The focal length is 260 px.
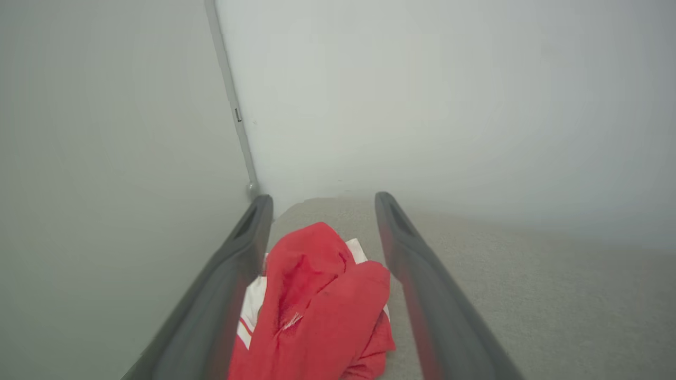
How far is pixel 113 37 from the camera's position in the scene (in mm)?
415

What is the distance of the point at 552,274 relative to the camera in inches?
12.84

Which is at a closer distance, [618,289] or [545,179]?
[618,289]

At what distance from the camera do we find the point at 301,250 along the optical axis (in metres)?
0.31

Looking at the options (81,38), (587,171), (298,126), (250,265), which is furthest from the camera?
(298,126)

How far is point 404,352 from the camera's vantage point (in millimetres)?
256

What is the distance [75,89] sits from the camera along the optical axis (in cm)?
37.6

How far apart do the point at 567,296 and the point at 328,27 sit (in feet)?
1.97

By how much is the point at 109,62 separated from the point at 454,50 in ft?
1.99

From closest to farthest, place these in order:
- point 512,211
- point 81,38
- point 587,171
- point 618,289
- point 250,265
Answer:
point 250,265 → point 618,289 → point 81,38 → point 587,171 → point 512,211

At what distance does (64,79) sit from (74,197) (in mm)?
178

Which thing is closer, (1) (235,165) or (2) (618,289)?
(2) (618,289)

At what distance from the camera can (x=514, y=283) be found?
1.040ft

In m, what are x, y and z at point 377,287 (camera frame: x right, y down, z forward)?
(0.041, 0.106, 0.257)

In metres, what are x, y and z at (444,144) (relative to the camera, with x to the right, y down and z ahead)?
(0.236, -0.082, 0.562)

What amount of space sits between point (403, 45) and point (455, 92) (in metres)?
0.14

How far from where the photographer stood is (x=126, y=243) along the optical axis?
1.566ft

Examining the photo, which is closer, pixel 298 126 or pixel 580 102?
pixel 580 102

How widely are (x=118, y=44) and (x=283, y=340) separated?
538 mm

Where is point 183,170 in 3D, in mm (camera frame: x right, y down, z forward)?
(-349, -26, 583)

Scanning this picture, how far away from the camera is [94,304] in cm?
42.8

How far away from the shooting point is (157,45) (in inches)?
19.27

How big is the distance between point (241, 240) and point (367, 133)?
0.56 meters
